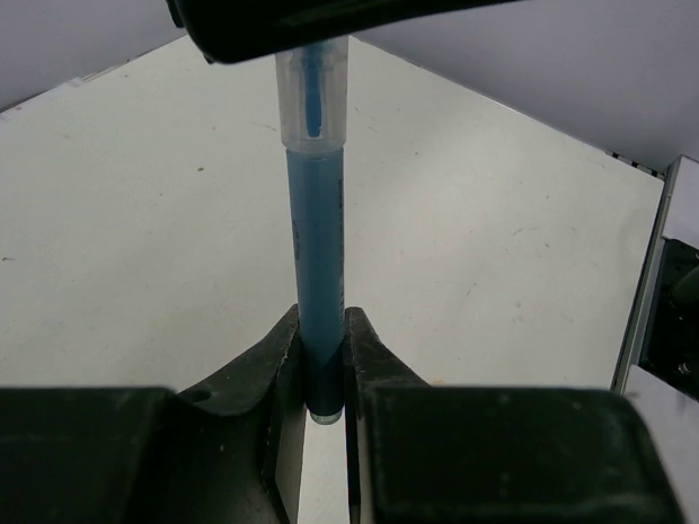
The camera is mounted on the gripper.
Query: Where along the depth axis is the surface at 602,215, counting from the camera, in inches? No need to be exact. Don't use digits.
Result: Twenty-two inches.
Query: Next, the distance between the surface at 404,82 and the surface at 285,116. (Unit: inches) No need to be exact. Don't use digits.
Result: Twenty-five inches.
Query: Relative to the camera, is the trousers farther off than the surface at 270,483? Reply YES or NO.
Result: Not in view.
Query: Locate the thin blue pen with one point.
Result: 313,251
